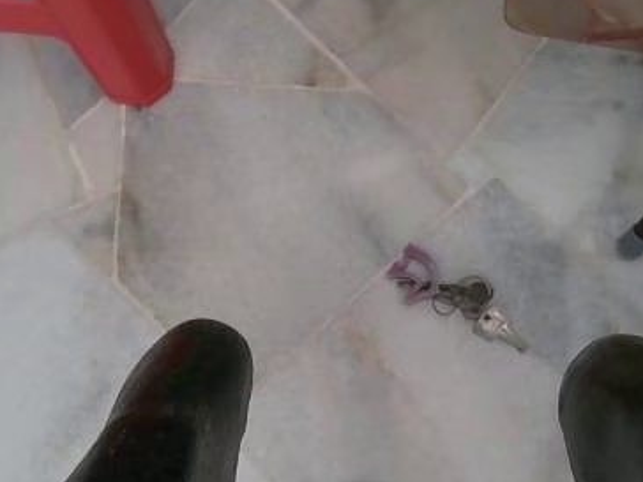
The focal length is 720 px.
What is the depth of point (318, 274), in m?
0.70
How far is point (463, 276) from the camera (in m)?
0.70
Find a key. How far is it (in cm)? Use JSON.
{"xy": [495, 329], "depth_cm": 69.1}
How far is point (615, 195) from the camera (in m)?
0.71
